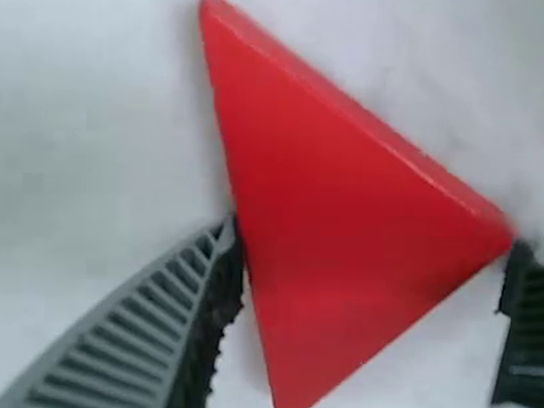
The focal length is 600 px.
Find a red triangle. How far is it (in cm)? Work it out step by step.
Location: (361, 233)
Opposite edges: (238, 211), (445, 170)
Size in pixels = √((445 − 238)² + (211 − 170)²) = 211 px
Actual size ≈ 3.9 cm
Distance = focal length × actual size / size in pixels = 600 × 3.9 / 211 = 11.1 cm
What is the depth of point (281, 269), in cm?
11.9
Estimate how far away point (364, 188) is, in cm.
10.7
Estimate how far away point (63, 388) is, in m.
0.082
